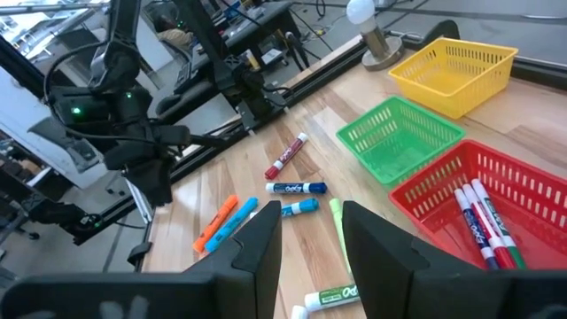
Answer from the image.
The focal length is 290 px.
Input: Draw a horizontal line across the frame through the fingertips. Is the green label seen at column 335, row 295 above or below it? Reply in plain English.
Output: In the frame, the green label seen at column 335, row 295 is below the fingertips.
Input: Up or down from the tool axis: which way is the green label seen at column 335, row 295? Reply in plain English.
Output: In the gripper's frame, pointing straight at the green label seen at column 335, row 295 requires the gripper to move down.
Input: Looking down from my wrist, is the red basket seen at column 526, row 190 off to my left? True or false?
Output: False
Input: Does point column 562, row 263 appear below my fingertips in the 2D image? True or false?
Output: True.
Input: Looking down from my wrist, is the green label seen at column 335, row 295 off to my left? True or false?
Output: False
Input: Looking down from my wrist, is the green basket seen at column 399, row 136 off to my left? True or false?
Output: False
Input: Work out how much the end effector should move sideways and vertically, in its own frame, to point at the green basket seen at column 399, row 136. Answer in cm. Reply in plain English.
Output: The alignment correction needed for the green basket seen at column 399, row 136 in the gripper's frame is 17.3 centimeters to the right and 7.0 centimeters down.
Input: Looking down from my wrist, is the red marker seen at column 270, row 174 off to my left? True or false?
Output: True
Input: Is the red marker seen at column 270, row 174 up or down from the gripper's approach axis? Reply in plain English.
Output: In the end effector's frame, pointing straight at the red marker seen at column 270, row 174 requires the gripper to move down.
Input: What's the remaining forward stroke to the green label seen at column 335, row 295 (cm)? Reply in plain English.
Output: The gripper's remaining advance to be level with the green label seen at column 335, row 295 is 14.4 centimeters.
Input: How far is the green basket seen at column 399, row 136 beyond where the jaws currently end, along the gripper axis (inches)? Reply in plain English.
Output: The forward offset of the green basket seen at column 399, row 136 from the gripper's fingertips along the approach axis is 13.8 inches.
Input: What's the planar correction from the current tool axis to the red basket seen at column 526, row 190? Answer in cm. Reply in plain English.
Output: The sideways and vertical offset from the gripper's axis to the red basket seen at column 526, row 190 is 22.4 centimeters to the right and 6.8 centimeters down.
